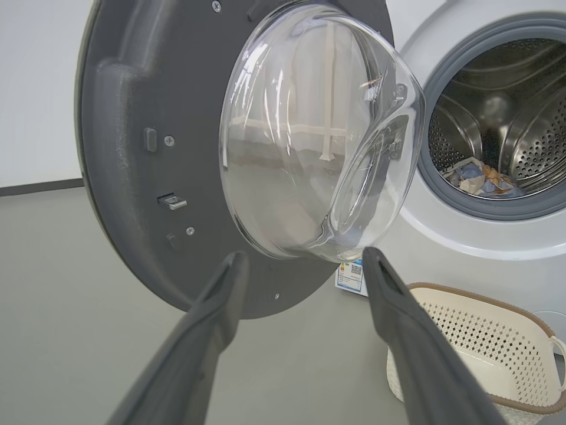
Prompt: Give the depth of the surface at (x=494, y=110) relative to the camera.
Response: Approx. 68.0 cm

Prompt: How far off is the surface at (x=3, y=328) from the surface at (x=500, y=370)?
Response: Approx. 107.6 cm

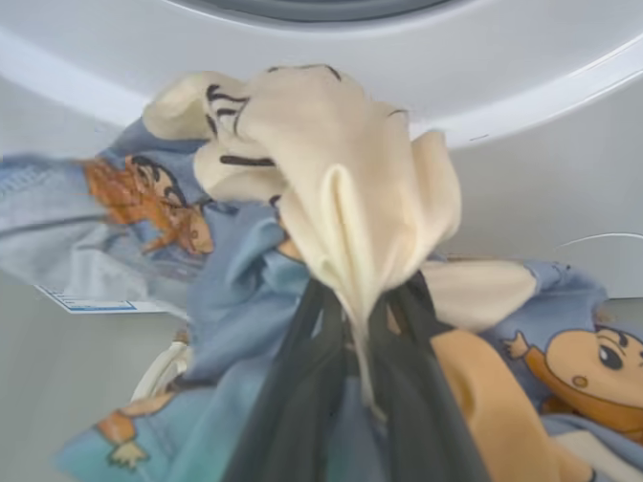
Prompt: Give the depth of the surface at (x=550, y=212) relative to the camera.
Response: Approx. 28.6 cm

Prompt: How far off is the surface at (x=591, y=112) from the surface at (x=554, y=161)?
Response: Approx. 3.7 cm

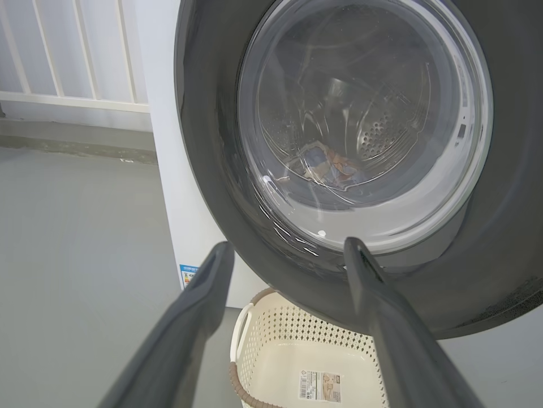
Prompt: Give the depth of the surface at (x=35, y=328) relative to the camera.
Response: Approx. 57.0 cm

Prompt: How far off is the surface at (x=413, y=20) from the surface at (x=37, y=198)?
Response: Approx. 118.4 cm

